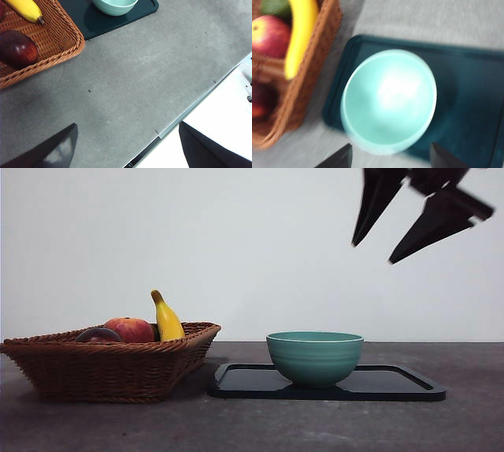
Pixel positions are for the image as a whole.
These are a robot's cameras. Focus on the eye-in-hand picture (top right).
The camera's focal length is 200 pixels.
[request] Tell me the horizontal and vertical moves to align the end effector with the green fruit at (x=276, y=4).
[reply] Correction is 0.194 meters to the left and 0.101 meters up.
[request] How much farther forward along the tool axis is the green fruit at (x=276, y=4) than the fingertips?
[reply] About 0.277 meters along the axis.
